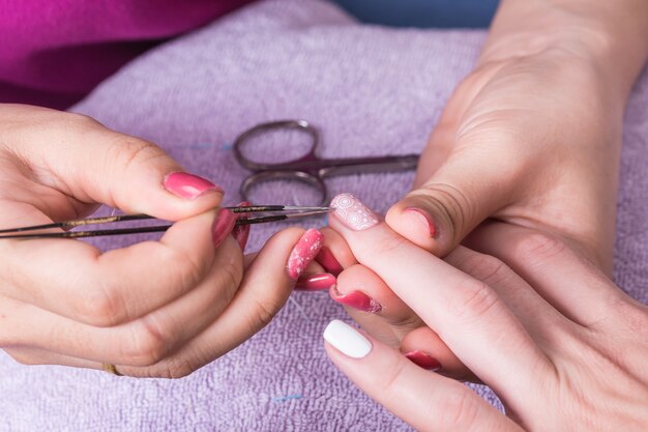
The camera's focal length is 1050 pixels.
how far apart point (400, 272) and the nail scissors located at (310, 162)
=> The nail scissors located at (310, 162) lie at a distance from point (400, 272) of about 105 mm.
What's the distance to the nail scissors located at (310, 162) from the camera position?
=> The camera sees the nail scissors located at (310, 162) at a depth of 426 mm.
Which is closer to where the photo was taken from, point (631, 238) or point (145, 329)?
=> Of point (631, 238) and point (145, 329), the lower depth value goes to point (145, 329).
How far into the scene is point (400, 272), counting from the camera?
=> Judging by eye, point (400, 272) is 334 mm from the camera.
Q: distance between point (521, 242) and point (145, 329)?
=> The real-world distance between point (521, 242) and point (145, 329) is approximately 137 mm.
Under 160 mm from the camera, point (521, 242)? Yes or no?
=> no
